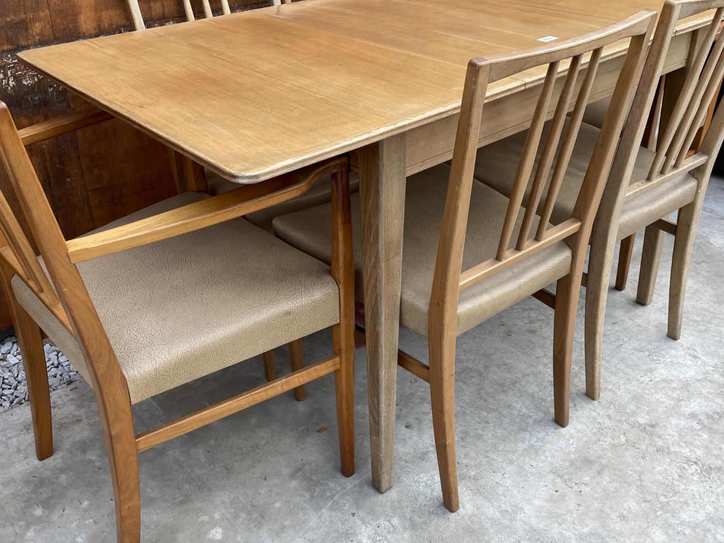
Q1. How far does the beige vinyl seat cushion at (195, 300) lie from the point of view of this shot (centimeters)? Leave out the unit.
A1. 165.3

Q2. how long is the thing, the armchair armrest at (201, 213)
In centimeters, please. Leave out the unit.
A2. 42.3

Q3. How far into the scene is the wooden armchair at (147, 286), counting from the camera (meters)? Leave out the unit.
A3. 1.684

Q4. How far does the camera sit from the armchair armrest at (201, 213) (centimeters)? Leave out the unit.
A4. 151.1

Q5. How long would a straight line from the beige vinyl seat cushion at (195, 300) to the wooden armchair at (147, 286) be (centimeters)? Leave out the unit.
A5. 9.0

